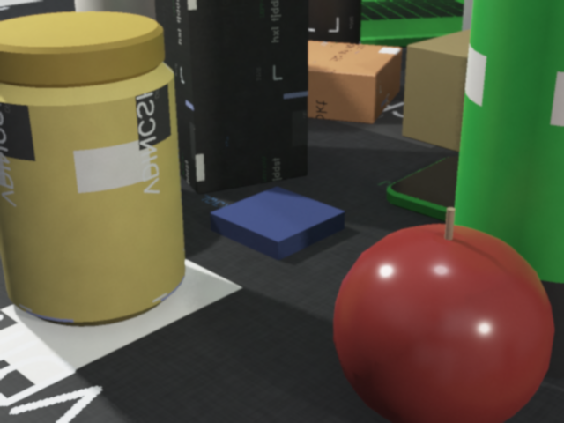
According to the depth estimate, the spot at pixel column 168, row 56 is 18 inches from the camera.
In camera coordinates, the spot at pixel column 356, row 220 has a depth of 17 inches.
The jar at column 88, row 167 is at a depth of 12 inches.
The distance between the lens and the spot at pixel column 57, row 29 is 12 inches.
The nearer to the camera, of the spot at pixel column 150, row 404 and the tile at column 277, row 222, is the spot at pixel column 150, row 404.
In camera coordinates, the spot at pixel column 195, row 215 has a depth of 17 inches.
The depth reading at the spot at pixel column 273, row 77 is 18 inches.
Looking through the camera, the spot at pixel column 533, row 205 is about 11 inches away.
